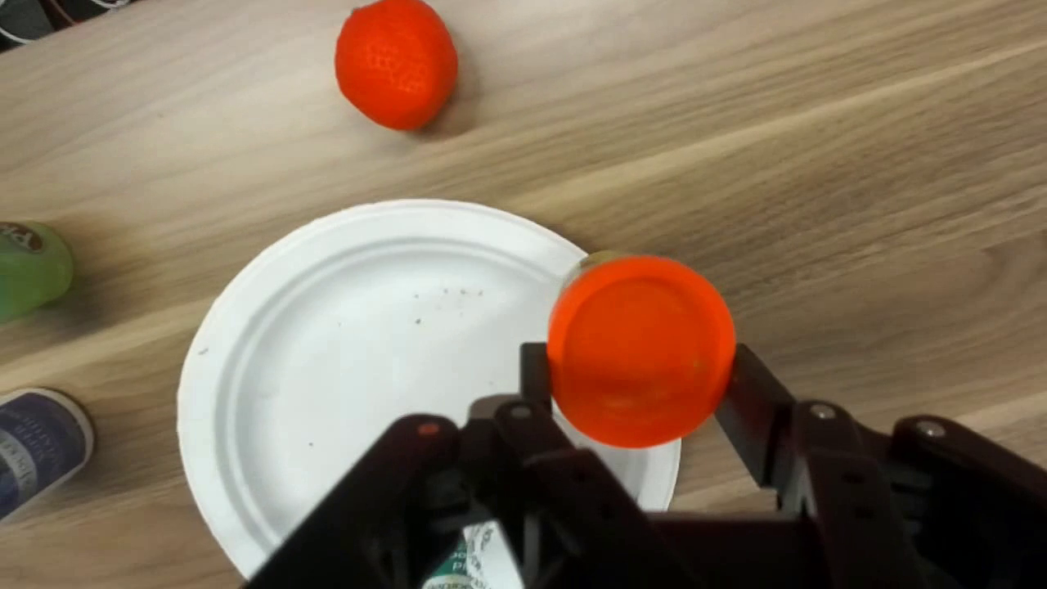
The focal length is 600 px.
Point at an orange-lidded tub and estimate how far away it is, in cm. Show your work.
Position in the image: (642, 346)
Opposite edges: (631, 448), (649, 256)
Size in pixels = √((649 - 631)² + (448 - 256)²) = 193 px
Real size ≈ 5.1 cm
Depth = focal length × real size / size in pixels = 600 × 5.1 / 193 = 15.9 cm
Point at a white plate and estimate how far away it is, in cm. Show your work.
Position in the image: (328, 375)
Opposite edges: (183, 464), (530, 222)
Size in pixels = √((530 - 183)² + (464 - 222)²) = 423 px
Real size ≈ 18.6 cm
Depth = focal length × real size / size in pixels = 600 × 18.6 / 423 = 26.4 cm
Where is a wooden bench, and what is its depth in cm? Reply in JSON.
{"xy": [818, 164], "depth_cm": 25.3}
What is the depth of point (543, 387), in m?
0.139
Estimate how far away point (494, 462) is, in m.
0.117
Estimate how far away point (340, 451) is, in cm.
28.5
